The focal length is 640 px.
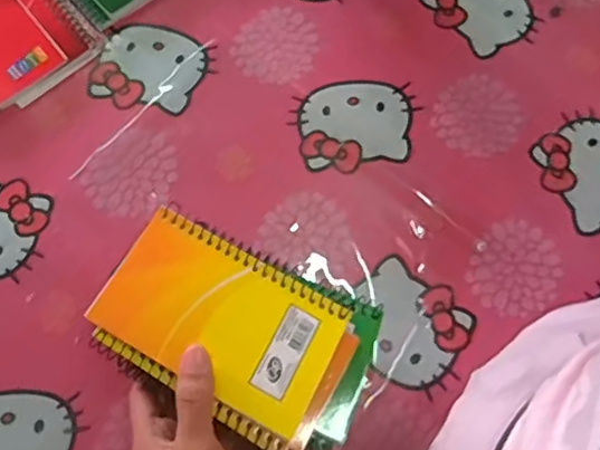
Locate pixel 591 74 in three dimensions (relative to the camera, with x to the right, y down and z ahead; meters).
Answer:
(0.220, -0.117, 0.506)

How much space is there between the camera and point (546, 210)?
0.476 metres

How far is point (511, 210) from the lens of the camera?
0.472 m

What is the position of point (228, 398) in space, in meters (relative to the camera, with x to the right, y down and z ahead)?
(-0.040, 0.093, 0.358)

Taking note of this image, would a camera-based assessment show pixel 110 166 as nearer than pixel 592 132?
Yes

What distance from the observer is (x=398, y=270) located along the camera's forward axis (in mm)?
453

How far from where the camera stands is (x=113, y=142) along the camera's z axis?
1.484 feet

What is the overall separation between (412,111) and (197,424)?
273 millimetres

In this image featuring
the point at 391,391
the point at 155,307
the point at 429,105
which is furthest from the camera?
the point at 429,105

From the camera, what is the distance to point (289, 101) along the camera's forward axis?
1.553ft

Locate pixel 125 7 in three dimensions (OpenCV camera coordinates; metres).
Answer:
(-0.135, -0.168, 0.472)

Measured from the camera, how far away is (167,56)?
47.1 cm

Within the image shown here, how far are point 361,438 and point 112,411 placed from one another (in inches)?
6.26

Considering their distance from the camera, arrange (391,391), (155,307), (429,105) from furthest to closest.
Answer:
(429,105)
(391,391)
(155,307)

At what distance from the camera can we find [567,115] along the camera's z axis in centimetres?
49.3

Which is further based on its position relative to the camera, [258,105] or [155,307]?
[258,105]

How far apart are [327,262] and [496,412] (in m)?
0.144

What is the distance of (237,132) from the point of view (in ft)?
1.526

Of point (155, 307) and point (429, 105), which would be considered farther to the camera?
point (429, 105)

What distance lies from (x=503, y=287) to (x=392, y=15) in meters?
0.221

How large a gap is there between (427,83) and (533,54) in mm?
88

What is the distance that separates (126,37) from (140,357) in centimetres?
24.6

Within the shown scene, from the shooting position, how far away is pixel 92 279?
429 millimetres
